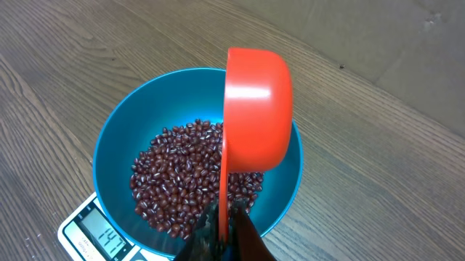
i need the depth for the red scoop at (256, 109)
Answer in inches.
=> 3.7
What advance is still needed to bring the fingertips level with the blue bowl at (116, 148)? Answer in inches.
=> 4.3
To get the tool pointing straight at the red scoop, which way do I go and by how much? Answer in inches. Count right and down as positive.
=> 0.4, -1.6
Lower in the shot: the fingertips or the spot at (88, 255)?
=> the spot at (88, 255)
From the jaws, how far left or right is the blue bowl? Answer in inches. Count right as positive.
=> -4.0
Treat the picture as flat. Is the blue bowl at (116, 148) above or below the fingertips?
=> above
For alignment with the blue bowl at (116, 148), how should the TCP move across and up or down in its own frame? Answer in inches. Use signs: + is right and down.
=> -4.0, 1.2
